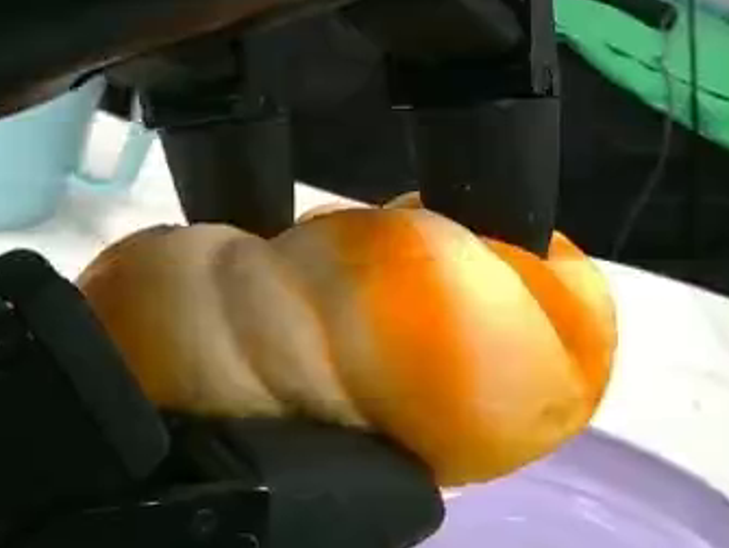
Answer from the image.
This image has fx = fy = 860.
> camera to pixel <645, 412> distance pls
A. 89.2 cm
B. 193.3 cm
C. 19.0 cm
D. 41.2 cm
D
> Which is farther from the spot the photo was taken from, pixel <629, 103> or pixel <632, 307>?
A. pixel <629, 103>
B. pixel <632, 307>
A
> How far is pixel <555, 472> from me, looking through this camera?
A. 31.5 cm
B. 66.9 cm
A
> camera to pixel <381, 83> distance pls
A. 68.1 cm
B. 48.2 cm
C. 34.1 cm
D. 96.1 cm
A
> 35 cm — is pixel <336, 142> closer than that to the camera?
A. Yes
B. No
B
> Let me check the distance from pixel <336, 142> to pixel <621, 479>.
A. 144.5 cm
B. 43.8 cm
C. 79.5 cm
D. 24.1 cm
B
